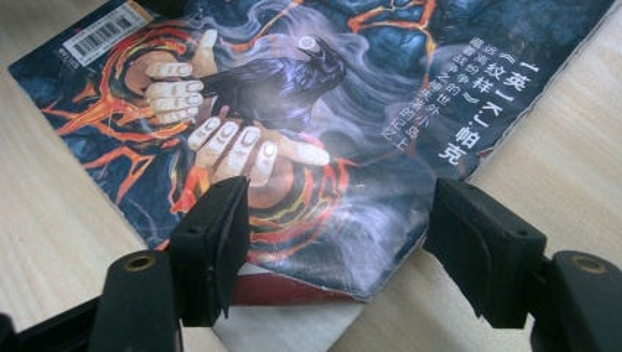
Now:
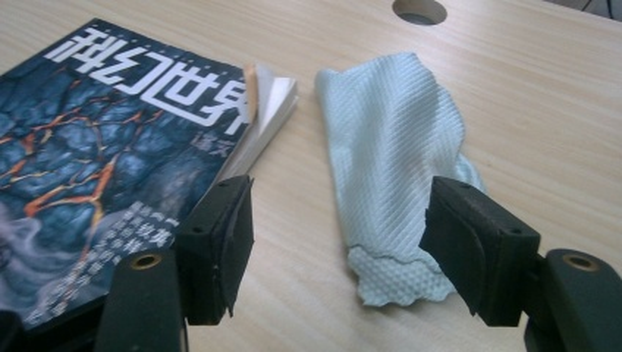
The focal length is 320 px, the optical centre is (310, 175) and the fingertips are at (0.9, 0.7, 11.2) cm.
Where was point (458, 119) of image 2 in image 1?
out of view
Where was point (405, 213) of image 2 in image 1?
out of view
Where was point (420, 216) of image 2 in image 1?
out of view
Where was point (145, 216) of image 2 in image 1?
[492, 55]
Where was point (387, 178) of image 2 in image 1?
out of view
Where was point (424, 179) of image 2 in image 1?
out of view
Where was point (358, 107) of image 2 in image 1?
out of view
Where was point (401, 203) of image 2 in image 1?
out of view
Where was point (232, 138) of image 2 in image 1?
out of view
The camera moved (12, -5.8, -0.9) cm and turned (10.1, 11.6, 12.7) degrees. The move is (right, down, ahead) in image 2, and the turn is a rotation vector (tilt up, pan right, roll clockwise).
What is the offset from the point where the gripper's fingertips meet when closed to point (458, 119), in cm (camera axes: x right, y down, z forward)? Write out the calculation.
In image 1: out of view, so can't triangulate
Depth by eye ~ 19.2 cm
Right of the camera = (x - centre x) * depth / focal length = (458 - 310) * 19.2 / 320 = 8.9 cm
Down from the camera = (y - centre y) * depth / focal length = (119 - 175) * 19.2 / 320 = -3.4 cm
Offset = (right, down, depth) - fingertips = (8.9, -3.4, 19.2) - (0.9, 0.7, 11.2) = (8.0, -4.1, 8.0) cm
Between the fingers? no
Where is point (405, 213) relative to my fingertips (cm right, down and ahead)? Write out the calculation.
In image 1: out of view, so can't triangulate
Depth by eye ~ 16.2 cm
Right of the camera = (x - centre x) * depth / focal length = (405 - 310) * 16.2 / 320 = 4.8 cm
Down from the camera = (y - centre y) * depth / focal length = (213 - 175) * 16.2 / 320 = 1.9 cm
Offset = (right, down, depth) - fingertips = (4.8, 1.9, 16.2) - (0.9, 0.7, 11.2) = (3.9, 1.2, 5.0) cm
Between the fingers? no
